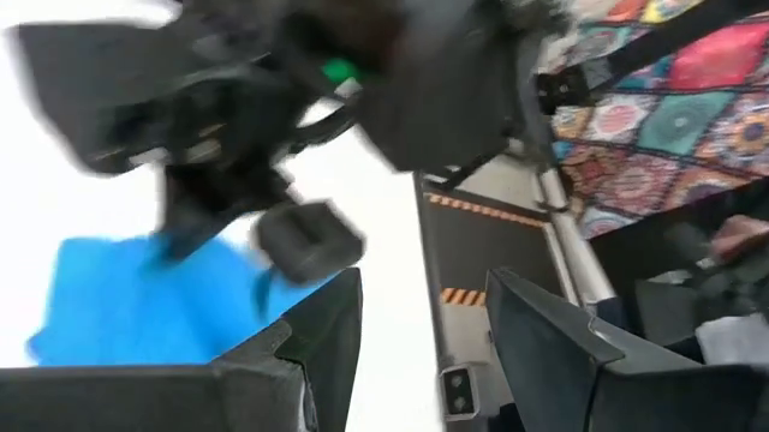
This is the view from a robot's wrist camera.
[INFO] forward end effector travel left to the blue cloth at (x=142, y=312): 5.6 in
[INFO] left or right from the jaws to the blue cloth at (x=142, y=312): Left
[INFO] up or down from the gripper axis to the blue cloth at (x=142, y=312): Down
